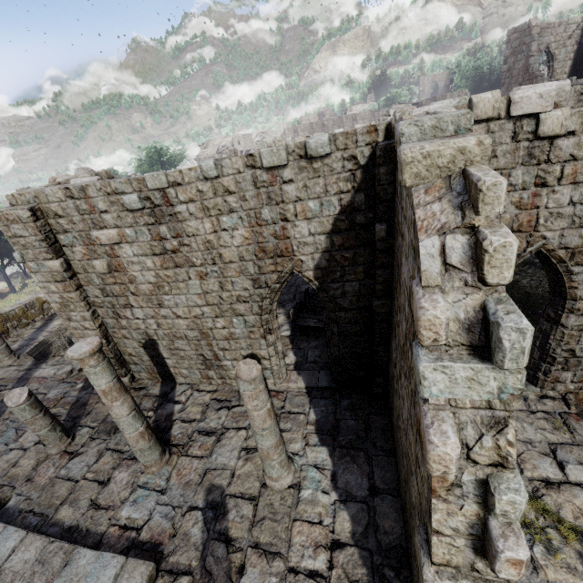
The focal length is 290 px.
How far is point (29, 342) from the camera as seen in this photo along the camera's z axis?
15.0m

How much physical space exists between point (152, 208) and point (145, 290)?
258 centimetres

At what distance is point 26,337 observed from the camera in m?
15.5

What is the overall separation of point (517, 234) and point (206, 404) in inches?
372

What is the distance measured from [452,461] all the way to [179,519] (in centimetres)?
679

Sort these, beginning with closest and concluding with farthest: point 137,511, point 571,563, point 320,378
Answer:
point 571,563, point 137,511, point 320,378

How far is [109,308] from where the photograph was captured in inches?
366

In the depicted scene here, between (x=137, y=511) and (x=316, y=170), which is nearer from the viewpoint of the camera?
(x=316, y=170)

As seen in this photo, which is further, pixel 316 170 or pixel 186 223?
pixel 186 223

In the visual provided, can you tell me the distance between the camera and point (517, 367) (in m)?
2.10

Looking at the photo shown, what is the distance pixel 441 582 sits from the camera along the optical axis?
272 centimetres

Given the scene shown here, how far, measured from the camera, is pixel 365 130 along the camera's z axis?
18.6 ft

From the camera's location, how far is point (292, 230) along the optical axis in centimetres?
688

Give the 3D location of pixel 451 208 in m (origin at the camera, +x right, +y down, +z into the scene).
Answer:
(1.41, -0.73, 2.56)

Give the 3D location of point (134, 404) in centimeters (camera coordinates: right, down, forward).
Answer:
(-373, 267, 692)

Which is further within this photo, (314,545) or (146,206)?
(146,206)

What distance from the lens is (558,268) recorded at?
606cm

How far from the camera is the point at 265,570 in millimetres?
5457

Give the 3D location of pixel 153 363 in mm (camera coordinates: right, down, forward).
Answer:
(-4893, 2568, 10336)

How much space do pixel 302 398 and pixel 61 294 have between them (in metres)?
8.04

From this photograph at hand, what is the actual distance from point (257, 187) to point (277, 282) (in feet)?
7.89

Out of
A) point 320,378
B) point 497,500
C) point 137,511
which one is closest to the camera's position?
point 497,500

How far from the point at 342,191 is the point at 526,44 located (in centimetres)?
2406
